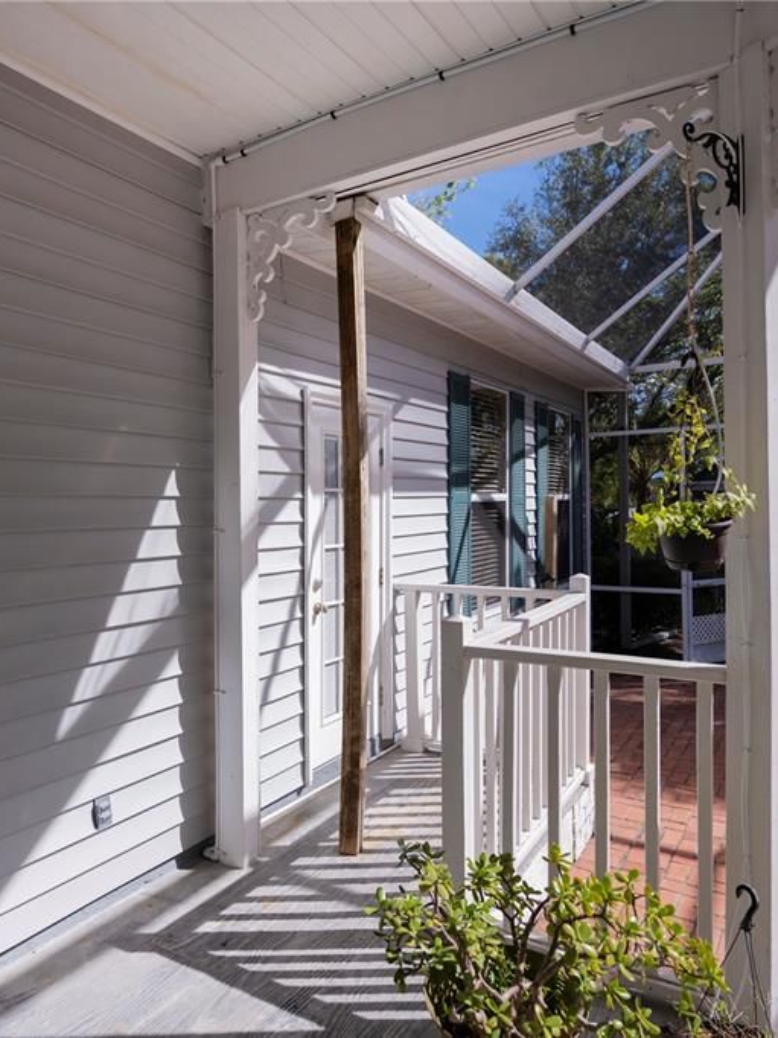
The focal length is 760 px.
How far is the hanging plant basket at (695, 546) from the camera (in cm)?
225.0
